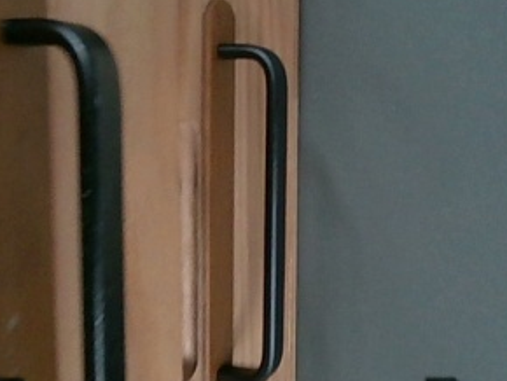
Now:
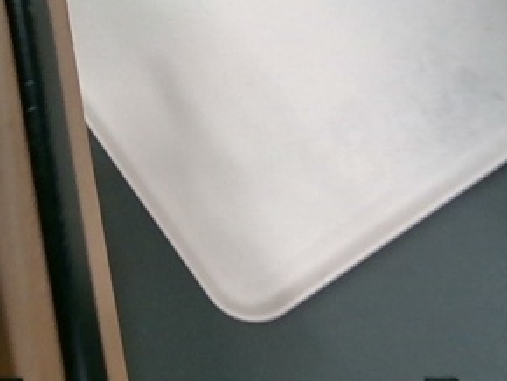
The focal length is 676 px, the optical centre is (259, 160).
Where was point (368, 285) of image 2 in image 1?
out of view
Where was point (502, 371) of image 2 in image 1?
out of view
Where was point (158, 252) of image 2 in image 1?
out of view
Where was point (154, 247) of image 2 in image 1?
out of view
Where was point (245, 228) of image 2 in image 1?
out of view
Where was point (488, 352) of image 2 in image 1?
out of view
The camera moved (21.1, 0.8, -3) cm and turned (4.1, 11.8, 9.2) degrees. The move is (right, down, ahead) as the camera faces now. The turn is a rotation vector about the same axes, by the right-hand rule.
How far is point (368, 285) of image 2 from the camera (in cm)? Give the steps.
Same point in image 1: out of view, so can't triangulate
Estimated depth ≈ 42.5 cm
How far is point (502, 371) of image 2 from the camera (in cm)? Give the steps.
Same point in image 1: out of view, so can't triangulate
Estimated depth ≈ 41.4 cm
